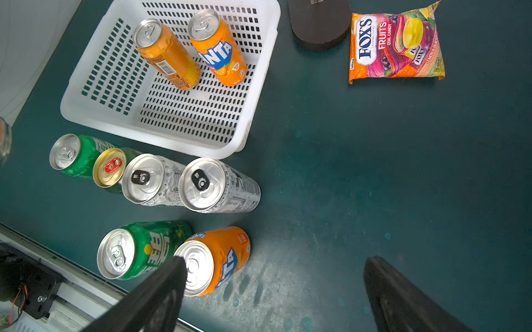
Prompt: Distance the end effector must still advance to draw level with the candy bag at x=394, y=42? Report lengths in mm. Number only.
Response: 321

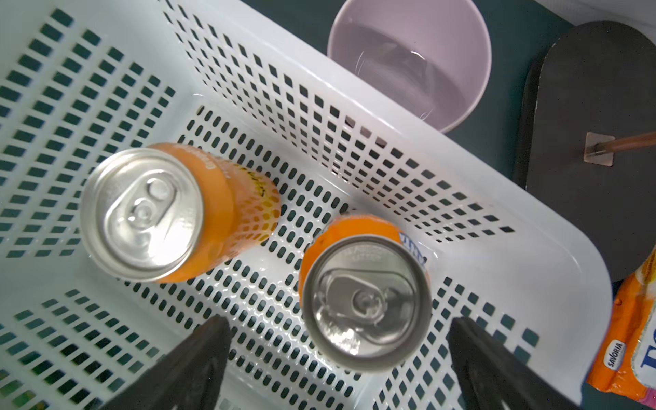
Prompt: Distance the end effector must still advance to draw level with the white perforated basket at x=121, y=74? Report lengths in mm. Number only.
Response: 115

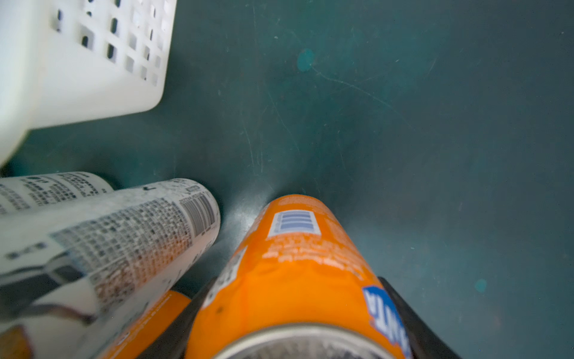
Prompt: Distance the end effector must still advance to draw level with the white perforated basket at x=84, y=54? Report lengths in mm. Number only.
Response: 29

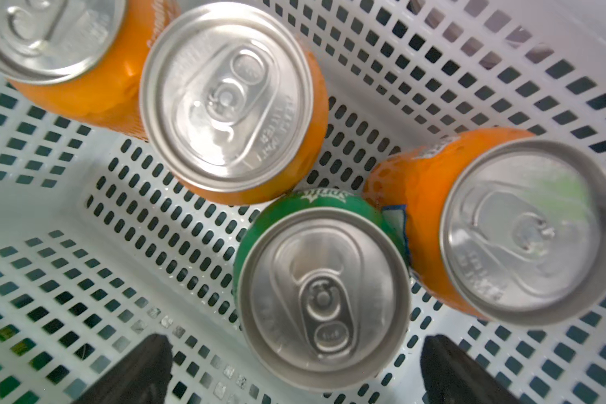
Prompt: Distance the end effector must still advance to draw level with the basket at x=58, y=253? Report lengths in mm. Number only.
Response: 82

